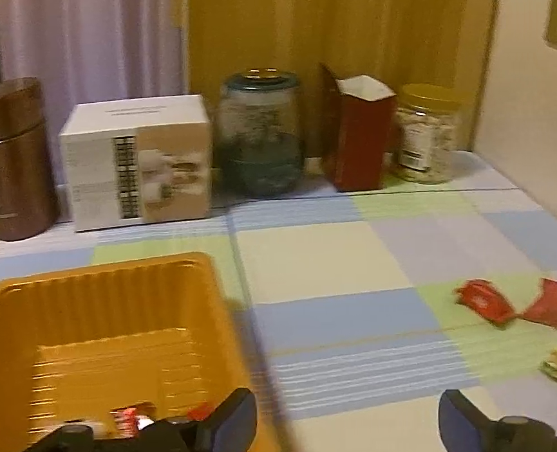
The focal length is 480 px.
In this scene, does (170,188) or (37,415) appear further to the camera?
(170,188)

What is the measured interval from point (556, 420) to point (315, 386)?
0.206 metres

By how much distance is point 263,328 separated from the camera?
1.450 ft

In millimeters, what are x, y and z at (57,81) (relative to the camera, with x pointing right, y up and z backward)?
(-725, 480, -1402)

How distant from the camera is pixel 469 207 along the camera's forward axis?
0.652 metres

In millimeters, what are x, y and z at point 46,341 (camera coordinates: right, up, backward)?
(-221, -100, -405)

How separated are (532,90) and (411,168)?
237 millimetres

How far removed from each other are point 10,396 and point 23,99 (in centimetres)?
36.6

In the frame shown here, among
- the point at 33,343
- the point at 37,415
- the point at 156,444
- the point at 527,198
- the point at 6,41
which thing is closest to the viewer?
the point at 156,444

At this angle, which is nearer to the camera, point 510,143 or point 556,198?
point 556,198

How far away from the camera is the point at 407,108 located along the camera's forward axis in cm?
68.2

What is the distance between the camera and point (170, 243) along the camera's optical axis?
572 mm

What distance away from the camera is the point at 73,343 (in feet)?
1.357

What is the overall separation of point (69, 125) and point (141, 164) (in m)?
0.112

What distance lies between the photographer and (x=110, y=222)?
23.27 inches

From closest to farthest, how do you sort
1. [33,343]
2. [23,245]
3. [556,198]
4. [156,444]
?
[156,444] < [33,343] < [23,245] < [556,198]

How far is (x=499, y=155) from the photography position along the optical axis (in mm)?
765

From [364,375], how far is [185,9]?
1.781 feet

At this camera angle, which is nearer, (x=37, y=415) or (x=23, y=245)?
(x=37, y=415)

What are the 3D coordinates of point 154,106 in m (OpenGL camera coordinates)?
(-0.167, 0.161, -0.616)

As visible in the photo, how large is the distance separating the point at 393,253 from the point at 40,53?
1347 millimetres

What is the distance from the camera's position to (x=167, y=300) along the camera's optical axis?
431mm

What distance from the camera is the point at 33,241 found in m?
0.572
